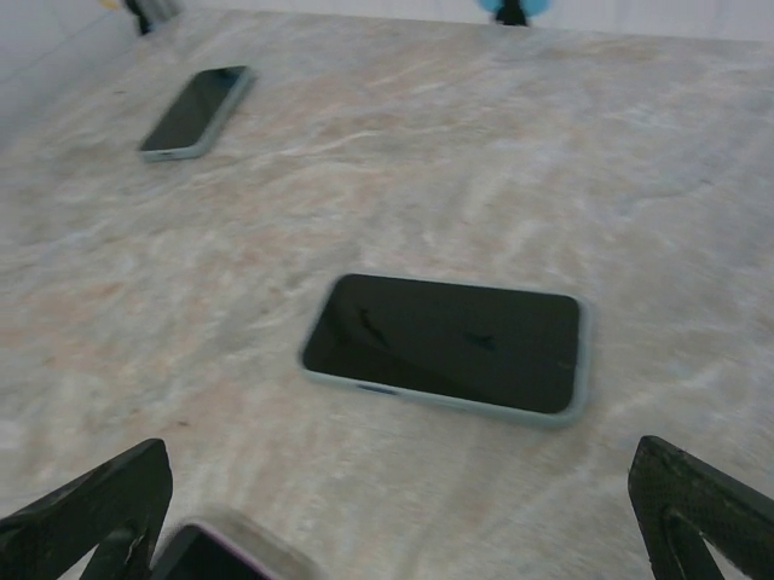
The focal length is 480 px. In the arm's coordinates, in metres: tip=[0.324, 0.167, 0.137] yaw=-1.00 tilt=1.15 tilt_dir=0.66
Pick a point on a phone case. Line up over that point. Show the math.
Phone case: pixel (538, 419)
Spot straight below the gripper: (464, 571)
Offset right in the image ≈ 0.040 m
Offset up in the image ≈ 0.058 m
Image right, in the arm's axes = (cos(yaw), sin(yaw)) = (cos(-1.00), sin(-1.00)) = (0.540, -0.841)
Image up, in the arm's axes = (-sin(yaw), cos(yaw)) = (0.841, 0.540)
Move = offset right · image right + offset up · image up = 0.040 · (0.540, -0.841) + 0.058 · (0.841, 0.540) = (0.070, -0.002) m
Goal = tip + move = (0.324, 0.167) + (0.070, -0.002) = (0.394, 0.165) m
Length of the move = √(0.070² + (-0.002)²) = 0.070 m
Lined up already (within 0.02 m)? 0.070 ≥ 0.02, so no
